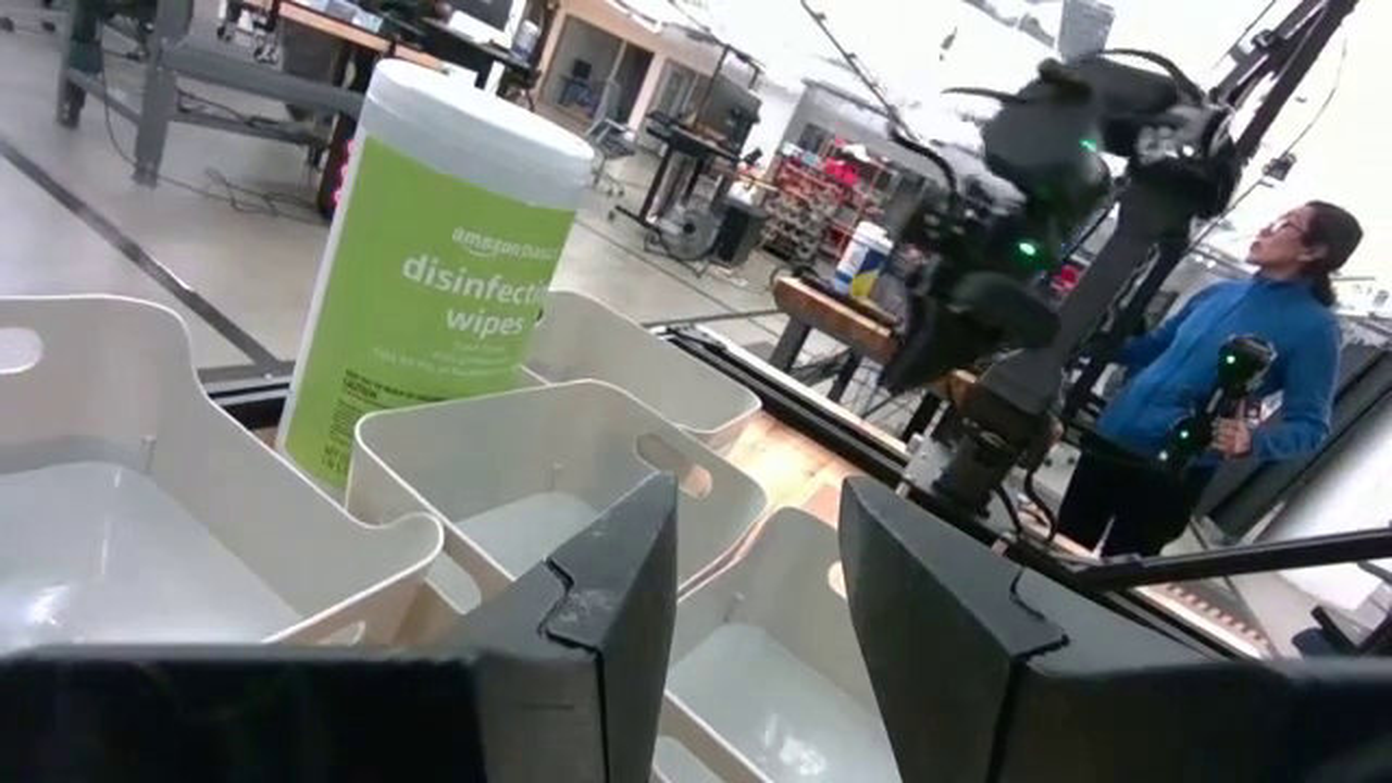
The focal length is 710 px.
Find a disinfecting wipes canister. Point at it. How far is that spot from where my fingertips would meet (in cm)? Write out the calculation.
Where the fingertips would meet: at (766, 520), depth ≈ 11.0 cm
Disinfecting wipes canister: at (466, 170), depth ≈ 29.6 cm
Forward = object depth − fingertip depth = 29.6 − 11.0 = 18.6 cm
Right of the fingertips ≈ -10.9 cm
Down from the fingertips ≈ -11.5 cm
Total distance = √(forward² + right² + down²) = √(18.6² + (-10.9)² + (-11.5)²) = 24.4 cm
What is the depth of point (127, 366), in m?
0.30
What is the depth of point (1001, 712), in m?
0.06
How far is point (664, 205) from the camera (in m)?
5.06
